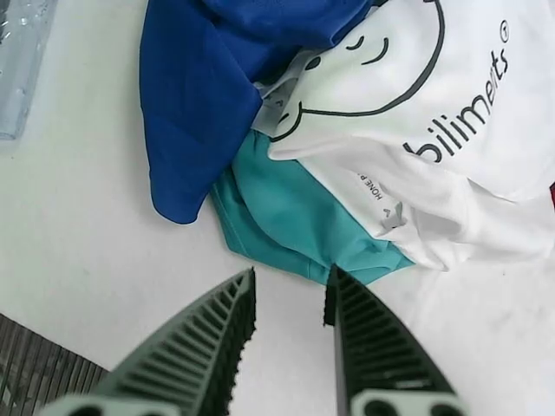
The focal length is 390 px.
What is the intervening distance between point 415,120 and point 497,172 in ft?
0.188

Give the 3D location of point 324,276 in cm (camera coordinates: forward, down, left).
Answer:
(26.0, 4.5, -3.1)

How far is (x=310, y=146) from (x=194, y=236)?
150 millimetres

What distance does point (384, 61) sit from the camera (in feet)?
0.632

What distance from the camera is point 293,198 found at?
0.834 feet

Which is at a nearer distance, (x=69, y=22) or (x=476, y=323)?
(x=476, y=323)

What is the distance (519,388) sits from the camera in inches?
9.99

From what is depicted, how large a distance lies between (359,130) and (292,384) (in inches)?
7.88

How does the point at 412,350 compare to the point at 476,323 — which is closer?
the point at 412,350

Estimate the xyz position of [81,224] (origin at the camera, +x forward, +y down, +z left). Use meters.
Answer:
(0.329, 0.014, 0.165)

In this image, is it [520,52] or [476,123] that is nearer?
[476,123]

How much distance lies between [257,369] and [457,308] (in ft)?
0.489

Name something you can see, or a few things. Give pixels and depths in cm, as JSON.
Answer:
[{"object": "heaped white shirt", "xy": [451, 130], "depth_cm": 18.6}]

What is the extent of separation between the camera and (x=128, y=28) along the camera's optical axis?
314mm

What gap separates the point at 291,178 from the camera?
248 millimetres

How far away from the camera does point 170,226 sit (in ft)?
1.018

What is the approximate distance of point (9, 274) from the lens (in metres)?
0.348

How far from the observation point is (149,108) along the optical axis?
0.250 m
